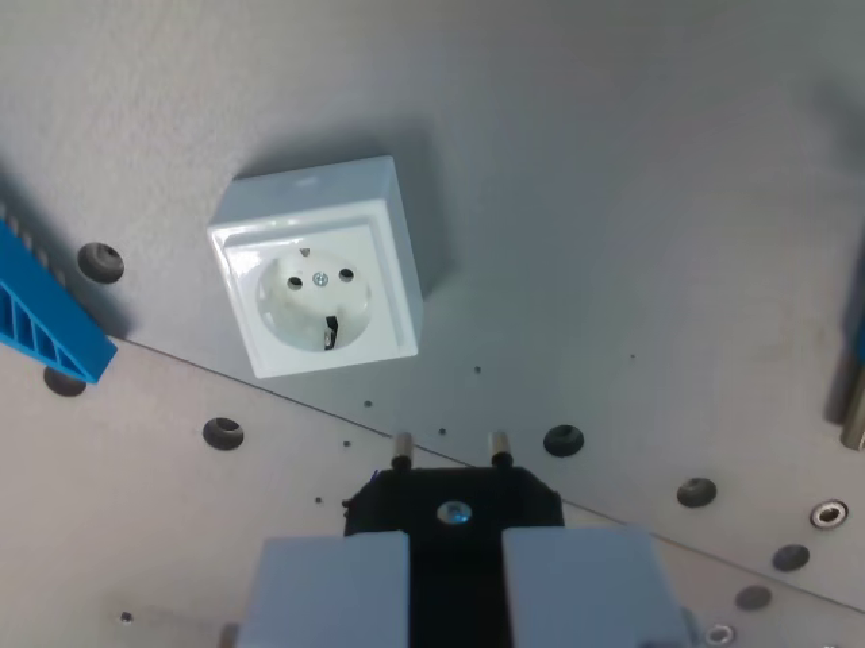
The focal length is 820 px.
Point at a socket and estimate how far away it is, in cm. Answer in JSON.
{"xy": [311, 243], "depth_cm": 27.1}
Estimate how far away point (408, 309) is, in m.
0.288
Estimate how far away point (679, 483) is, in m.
0.377
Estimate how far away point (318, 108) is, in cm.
29.7
